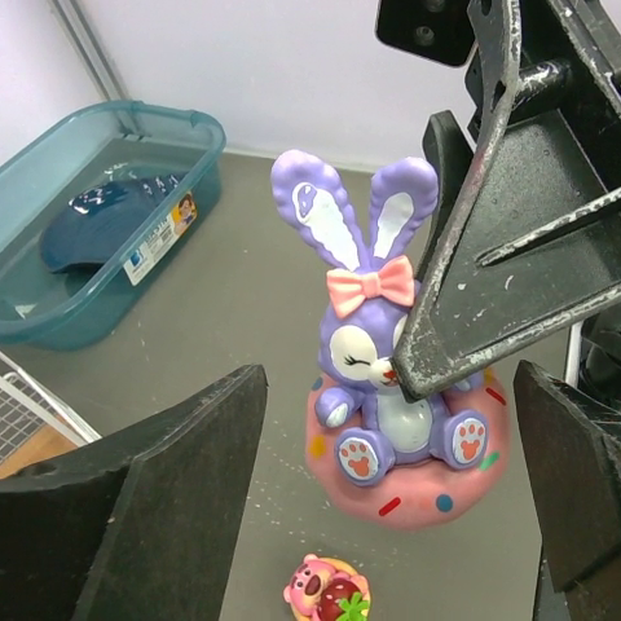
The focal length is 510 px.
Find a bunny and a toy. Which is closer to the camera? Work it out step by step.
Bunny: pixel (370, 278), depth ≈ 12.7 cm
Toy: pixel (324, 591), depth ≈ 35.1 cm
Compare the depths: 12.7 < 35.1
Closer: bunny
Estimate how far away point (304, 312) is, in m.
0.56
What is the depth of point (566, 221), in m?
0.13
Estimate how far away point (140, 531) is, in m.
0.08
